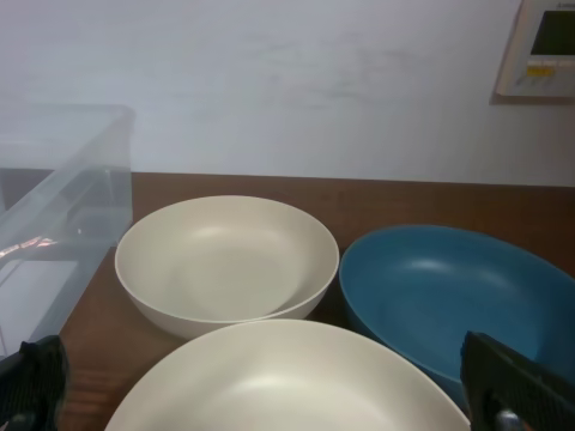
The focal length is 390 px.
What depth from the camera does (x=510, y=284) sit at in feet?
1.292

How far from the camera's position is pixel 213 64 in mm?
546

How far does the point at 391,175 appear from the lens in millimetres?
642

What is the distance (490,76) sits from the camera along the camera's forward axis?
1.885 ft

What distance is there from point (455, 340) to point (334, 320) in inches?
4.00

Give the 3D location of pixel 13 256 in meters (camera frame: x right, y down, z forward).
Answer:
(-0.164, 0.025, 0.218)

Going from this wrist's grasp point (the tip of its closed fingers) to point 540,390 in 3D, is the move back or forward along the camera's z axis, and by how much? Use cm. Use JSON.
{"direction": "back", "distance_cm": 2.2}

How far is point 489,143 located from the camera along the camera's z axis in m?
0.623

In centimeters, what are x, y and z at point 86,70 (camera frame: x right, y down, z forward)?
(-29.2, -21.2, 53.9)

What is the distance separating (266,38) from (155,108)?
0.634 ft

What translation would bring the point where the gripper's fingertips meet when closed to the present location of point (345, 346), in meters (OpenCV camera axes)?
(0.048, 0.056, 0.178)

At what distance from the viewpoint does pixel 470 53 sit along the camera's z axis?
55.9 cm

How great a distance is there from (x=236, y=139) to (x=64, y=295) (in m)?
0.360

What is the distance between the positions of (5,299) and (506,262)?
1.393ft

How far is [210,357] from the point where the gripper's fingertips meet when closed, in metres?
0.178

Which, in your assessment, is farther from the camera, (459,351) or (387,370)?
(459,351)

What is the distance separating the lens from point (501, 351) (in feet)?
0.278

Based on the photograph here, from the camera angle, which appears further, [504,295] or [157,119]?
[157,119]

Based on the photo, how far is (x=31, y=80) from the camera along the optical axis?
1.777ft

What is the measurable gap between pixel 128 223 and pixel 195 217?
9.5cm

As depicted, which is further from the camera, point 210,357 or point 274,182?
point 274,182

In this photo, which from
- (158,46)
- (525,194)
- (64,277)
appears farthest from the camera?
(525,194)

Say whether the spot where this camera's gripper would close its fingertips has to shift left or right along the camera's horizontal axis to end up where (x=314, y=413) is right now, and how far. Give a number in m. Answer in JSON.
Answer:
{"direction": "right", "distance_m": 0.026}

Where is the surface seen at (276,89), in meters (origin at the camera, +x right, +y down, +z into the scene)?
(-0.018, -0.185, 0.568)

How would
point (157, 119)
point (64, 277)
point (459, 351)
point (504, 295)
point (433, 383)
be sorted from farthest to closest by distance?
point (157, 119)
point (504, 295)
point (459, 351)
point (64, 277)
point (433, 383)

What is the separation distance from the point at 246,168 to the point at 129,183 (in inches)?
8.61

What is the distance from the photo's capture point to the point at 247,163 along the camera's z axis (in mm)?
620
